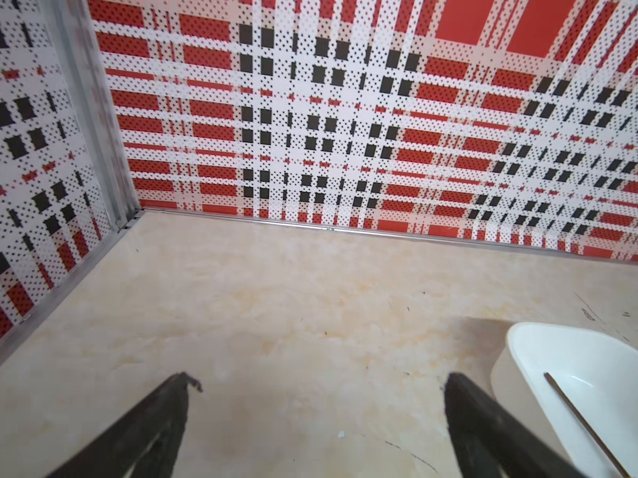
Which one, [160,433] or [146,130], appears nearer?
[160,433]

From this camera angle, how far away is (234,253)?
422mm

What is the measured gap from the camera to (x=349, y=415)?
0.866 feet

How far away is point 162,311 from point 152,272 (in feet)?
0.232

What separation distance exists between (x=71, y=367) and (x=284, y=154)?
38.8cm

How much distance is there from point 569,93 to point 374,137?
32.3cm

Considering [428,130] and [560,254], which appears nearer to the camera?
[428,130]

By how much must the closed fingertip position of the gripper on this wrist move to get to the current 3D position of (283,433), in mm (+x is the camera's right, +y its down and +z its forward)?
(-30, 115, 149)

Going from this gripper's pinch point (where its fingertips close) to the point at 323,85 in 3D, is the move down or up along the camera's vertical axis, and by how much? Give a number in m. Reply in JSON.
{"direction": "up", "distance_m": 0.277}

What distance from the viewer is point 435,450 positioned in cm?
25.1

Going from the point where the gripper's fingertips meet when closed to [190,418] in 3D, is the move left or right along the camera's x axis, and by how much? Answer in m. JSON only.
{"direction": "left", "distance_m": 0.114}

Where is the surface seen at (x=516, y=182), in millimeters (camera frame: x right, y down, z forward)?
(397, -106, 543)

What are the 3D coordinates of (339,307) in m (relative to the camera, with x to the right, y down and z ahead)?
(0.028, 0.087, 0.369)

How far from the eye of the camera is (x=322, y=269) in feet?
1.392

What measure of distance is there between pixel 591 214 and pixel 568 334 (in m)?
0.433

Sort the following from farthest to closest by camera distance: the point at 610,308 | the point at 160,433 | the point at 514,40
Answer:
1. the point at 610,308
2. the point at 514,40
3. the point at 160,433

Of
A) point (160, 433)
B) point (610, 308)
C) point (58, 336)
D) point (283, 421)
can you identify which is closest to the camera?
point (160, 433)

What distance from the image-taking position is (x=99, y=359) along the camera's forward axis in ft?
0.883

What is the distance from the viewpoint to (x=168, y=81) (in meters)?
0.402

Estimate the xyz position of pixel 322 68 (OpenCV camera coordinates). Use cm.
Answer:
(0.6, -24.6, 40.9)

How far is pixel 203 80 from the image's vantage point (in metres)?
0.405

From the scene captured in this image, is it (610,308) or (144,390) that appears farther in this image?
(610,308)

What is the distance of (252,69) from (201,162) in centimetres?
17.4

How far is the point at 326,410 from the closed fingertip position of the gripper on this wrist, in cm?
20.2

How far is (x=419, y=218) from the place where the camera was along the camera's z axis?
58.1 centimetres

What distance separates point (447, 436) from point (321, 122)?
430 millimetres

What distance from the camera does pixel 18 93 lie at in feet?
0.995
